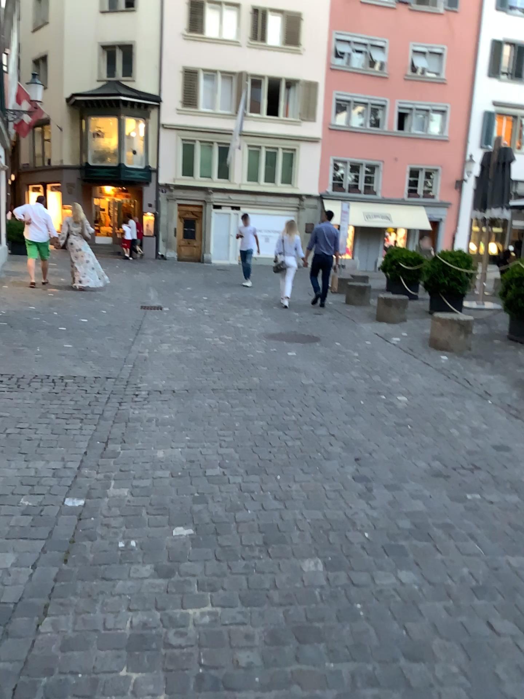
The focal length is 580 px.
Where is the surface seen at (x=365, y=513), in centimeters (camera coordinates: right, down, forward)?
(51, 83, 280)

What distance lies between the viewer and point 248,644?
1.87 m

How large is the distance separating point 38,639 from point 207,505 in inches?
41.8

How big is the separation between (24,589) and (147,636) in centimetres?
55

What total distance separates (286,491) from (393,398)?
2.13 meters

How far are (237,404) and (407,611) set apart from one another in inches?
100

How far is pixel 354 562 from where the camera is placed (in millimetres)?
2369

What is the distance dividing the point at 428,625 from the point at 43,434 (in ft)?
8.43

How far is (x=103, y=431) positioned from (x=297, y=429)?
1.29 meters

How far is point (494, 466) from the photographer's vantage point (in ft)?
11.5

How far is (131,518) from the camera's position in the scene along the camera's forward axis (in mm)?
2660

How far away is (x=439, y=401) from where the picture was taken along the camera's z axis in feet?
16.0

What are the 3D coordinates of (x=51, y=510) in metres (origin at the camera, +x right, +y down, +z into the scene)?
(-0.98, 0.79, 2.70)

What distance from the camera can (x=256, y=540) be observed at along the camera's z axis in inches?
98.3

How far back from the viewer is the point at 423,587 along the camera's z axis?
2.23m

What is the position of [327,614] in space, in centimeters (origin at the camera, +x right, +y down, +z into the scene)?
(23, 96, 204)

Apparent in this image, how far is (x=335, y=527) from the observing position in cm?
265

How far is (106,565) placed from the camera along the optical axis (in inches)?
90.0
